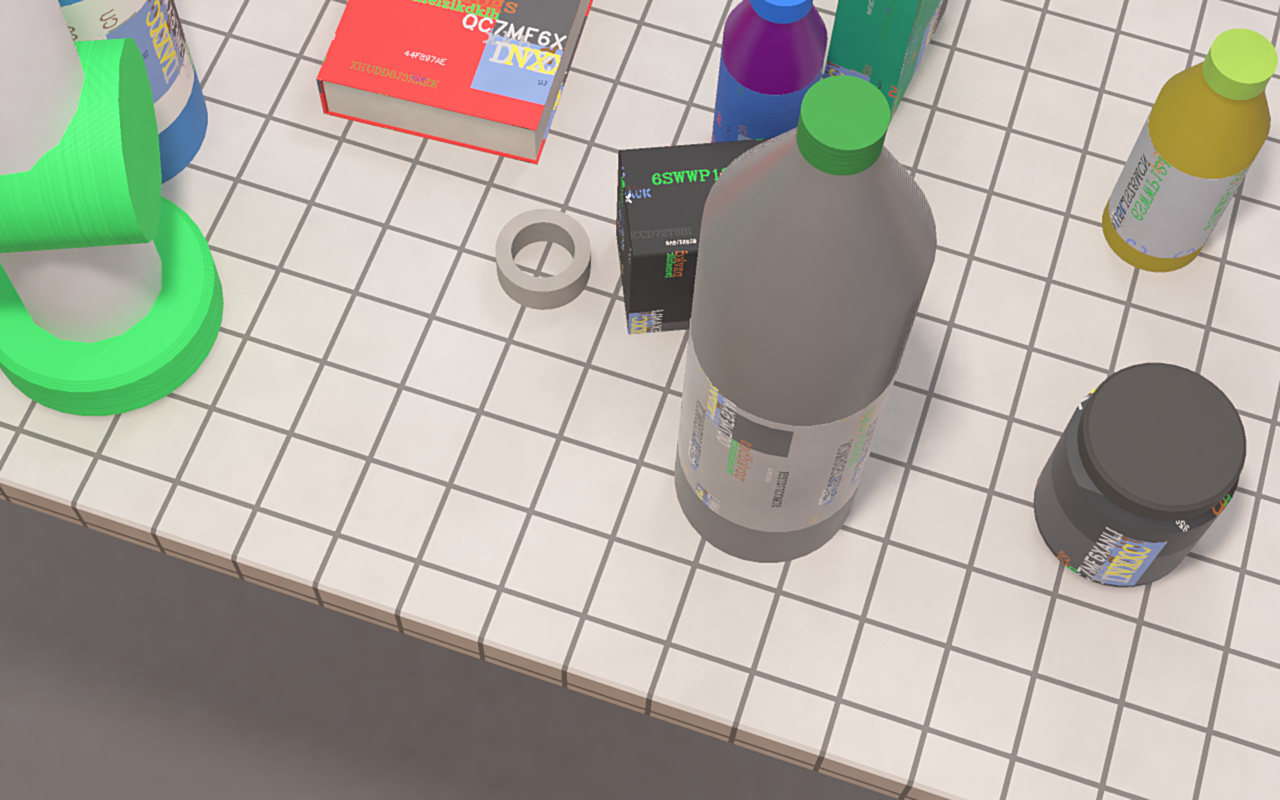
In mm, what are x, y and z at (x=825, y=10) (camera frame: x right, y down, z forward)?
(102, -213, 1036)

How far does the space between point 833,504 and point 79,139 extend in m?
0.359

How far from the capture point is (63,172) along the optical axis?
0.769 metres

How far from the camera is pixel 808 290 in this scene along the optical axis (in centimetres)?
67.5

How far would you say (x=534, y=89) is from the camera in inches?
38.16

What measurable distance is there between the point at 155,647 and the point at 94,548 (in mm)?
120

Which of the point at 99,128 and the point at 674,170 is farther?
the point at 674,170

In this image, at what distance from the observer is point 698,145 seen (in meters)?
0.902

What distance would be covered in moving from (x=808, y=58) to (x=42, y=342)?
387 millimetres

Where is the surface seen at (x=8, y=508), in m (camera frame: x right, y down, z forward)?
(-0.611, 0.105, 1.829)

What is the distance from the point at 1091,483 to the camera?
0.832 metres

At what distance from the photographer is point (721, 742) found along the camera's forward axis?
1.749 meters

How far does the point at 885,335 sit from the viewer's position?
701 millimetres

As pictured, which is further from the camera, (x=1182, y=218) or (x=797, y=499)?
(x=1182, y=218)

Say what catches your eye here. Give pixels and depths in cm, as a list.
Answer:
- jar (1139,474): 81.7 cm

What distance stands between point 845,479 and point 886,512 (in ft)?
0.283

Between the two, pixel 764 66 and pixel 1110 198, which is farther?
pixel 1110 198

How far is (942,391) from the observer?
0.937m
